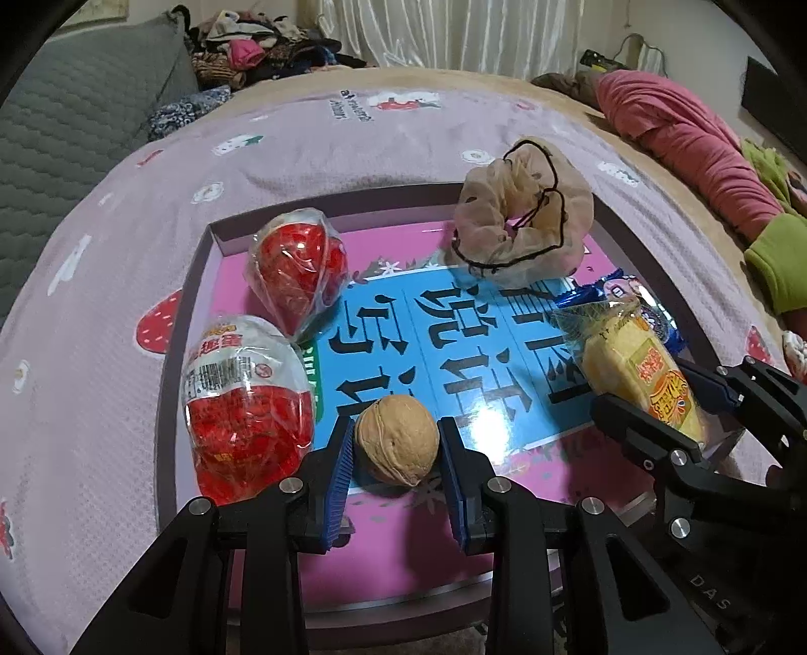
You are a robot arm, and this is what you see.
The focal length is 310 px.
The true width of the walnut seen at (397, 440) is 2.7 centimeters.
The 3D distance between the walnut seen at (397, 440) and the beige scrunchie seen at (520, 227) comes to 14.3 centimeters.
When the shallow tray seen at (182, 323) and the walnut seen at (397, 440) are compared by camera distance, the farther is the shallow tray.
The vector from the blue printed sheet seen at (454, 353) to the shallow tray seen at (182, 323) has a length of 14.4 centimeters.
